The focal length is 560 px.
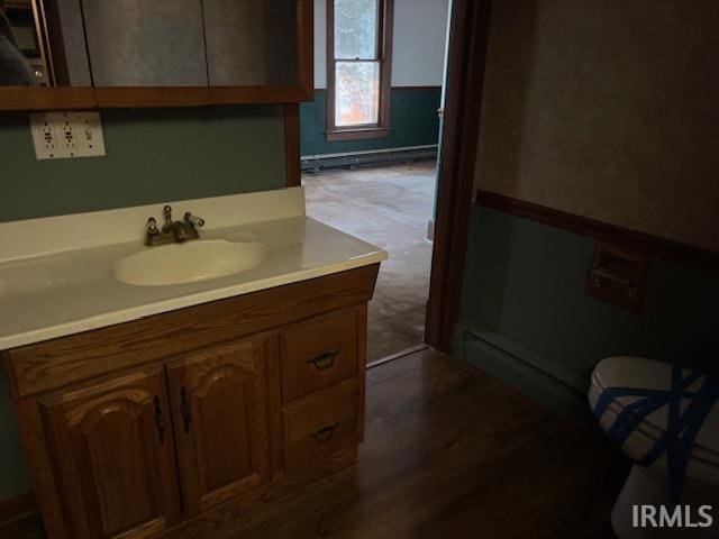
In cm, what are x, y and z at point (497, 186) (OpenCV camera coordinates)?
(56, -34, 227)

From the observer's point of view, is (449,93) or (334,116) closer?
(449,93)

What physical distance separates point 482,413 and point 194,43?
1.64m

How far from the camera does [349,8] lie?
21.1ft

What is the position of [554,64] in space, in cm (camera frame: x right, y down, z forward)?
(69, -72, 196)

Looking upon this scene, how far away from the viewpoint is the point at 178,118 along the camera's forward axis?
63.8 inches

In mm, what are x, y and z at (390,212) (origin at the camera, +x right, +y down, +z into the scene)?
(285, -524, 5129)

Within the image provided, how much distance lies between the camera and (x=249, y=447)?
157 cm

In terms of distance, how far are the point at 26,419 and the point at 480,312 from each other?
1800 mm

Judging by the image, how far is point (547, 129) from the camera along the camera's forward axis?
204 cm

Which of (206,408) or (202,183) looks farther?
(202,183)

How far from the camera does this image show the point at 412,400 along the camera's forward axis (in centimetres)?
225

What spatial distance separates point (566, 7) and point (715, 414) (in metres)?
1.36

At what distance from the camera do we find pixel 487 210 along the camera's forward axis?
2332 millimetres

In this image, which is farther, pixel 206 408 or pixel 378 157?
pixel 378 157

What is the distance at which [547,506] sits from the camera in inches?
67.6

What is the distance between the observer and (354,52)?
6641mm

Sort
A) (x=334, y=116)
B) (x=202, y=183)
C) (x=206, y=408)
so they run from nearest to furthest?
(x=206, y=408) < (x=202, y=183) < (x=334, y=116)

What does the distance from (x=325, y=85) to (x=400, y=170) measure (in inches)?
56.6

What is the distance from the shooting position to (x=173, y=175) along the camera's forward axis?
1.67 m

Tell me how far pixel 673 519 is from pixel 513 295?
1.02 meters

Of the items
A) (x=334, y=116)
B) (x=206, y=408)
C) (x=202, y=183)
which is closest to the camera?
(x=206, y=408)

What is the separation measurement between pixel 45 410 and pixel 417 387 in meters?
1.47
